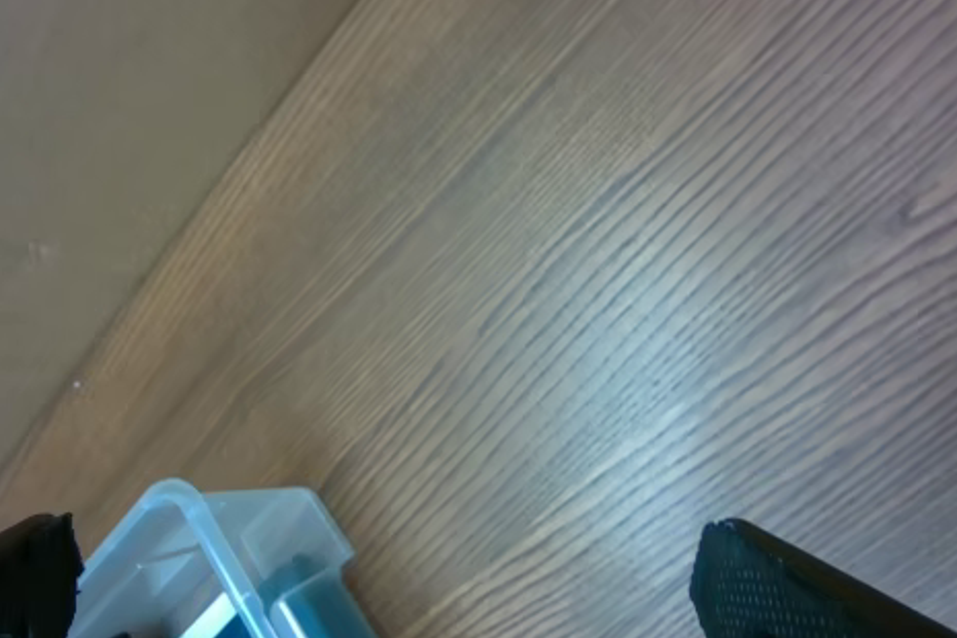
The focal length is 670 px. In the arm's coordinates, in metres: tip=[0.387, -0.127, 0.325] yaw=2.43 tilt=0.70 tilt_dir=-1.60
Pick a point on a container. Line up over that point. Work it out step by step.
Container: at (260, 604)
Spot straight below the gripper: (657, 420)
Offset right in the image ≈ -0.188 m
Offset up in the image ≈ -0.097 m
Image right, in the arm's axes = (cos(yaw), sin(yaw)) = (cos(2.43), sin(2.43)) = (-0.757, 0.653)
Image up, in the arm's axes = (-sin(yaw), cos(yaw)) = (-0.653, -0.757)
Move = offset right * image right + offset up * image up = -0.188 * (-0.757, 0.653) + (-0.097) * (-0.653, -0.757) = (0.206, -0.049) m
Target = tip + move = (0.387, -0.127) + (0.206, -0.049) = (0.593, -0.176) m
Length of the move = sqrt(0.206^2 + (-0.049)^2) = 0.212 m
Lined up before the move (within 0.02 m)? 0.212 >= 0.02, so no
